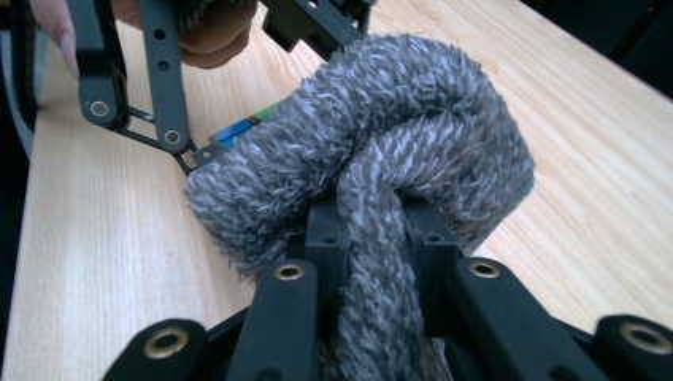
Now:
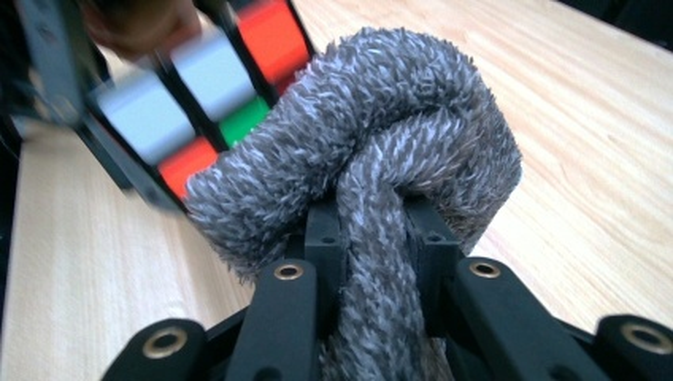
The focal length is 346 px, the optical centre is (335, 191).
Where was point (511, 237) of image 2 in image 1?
[539, 286]
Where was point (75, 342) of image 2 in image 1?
[88, 352]
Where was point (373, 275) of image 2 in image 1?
moved
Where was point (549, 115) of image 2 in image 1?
[576, 162]
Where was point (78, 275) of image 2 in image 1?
[93, 276]
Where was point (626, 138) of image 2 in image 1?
[648, 197]
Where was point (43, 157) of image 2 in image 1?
[59, 137]
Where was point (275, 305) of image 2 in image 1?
on the gripper
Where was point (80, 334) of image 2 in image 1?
[94, 343]
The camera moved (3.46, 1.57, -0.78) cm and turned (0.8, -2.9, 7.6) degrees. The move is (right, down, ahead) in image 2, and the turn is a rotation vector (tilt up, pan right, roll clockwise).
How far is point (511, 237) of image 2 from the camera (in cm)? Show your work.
Match in image 1: (539, 286)
Lens distortion: small
Corrected for the turn = (539, 286) rotated by (-0.8, 2.9, -7.6) degrees = (576, 264)
Parallax in x = 576 - 511 = 65 px
Pixels from centre = 576 - 335 = 241 px
Depth = (focal length × move right - pixels from centre × move ahead) / parallax = (346 × 3.46 - 241 × (-0.78)) / 65 = (1197.16 - (-187.98)) / 65 = 1385.14 / 65 = 21.3 cm
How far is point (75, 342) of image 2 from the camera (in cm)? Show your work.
Match in image 1: (88, 352)
Lens distortion: small
Corrected for the turn = (88, 352) rotated by (-0.8, 2.9, -7.6) degrees = (135, 382)
Parallax in x = 135 - 75 = 60 px
Pixels from centre = 135 - 335 = -200 px
Depth = (focal length × move right - pixels from centre × move ahead) / parallax = (346 × 3.46 - (-200) × (-0.78)) / 60 = (1197.16 - 156) / 60 = 1041.16 / 60 = 17.4 cm
